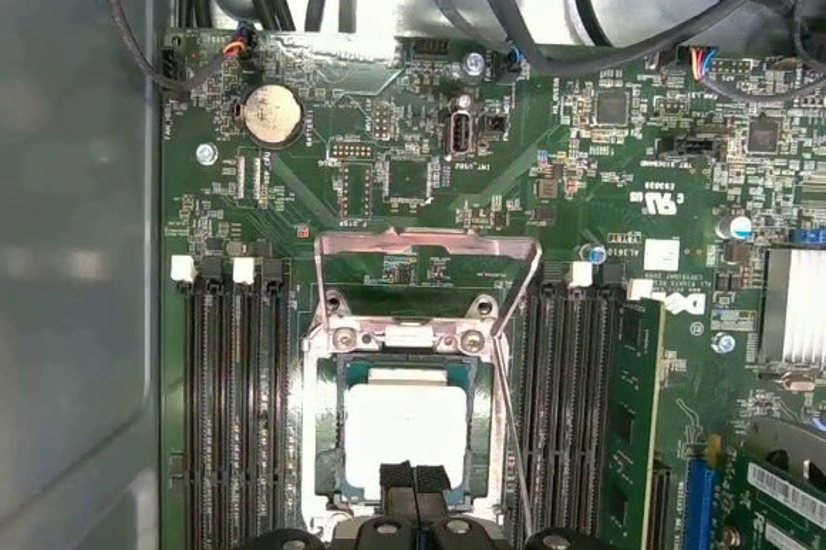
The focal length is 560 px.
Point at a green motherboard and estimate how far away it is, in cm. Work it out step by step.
Position in the image: (658, 191)
Endpoints: (162, 303), (764, 308)
Span in the image = √((764 − 162)² + (308 − 303)²) = 602 px
True span ≈ 22.8 cm
Depth = focal length × true span ÷ span in the image = 560 × 22.8 ÷ 602 = 21.2 cm
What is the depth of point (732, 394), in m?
0.22
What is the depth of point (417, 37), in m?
0.20
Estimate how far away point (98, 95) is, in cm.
15.8
